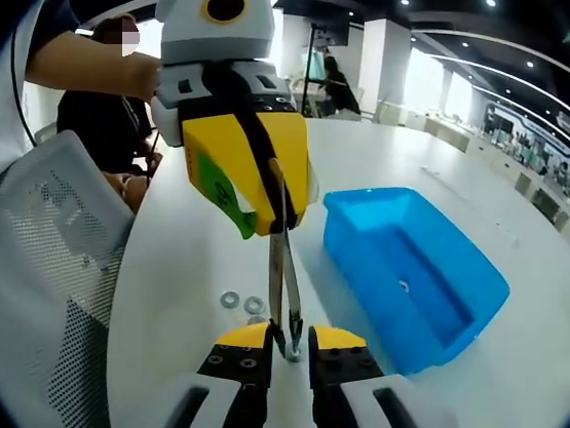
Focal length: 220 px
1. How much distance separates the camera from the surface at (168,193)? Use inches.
11.3 in
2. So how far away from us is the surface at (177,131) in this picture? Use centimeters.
8.9 cm
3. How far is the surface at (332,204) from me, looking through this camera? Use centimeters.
18.2 cm
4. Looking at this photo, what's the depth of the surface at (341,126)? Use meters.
0.697 m
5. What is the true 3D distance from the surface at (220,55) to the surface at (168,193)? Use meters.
0.230 m
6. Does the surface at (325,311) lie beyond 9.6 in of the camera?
Nope
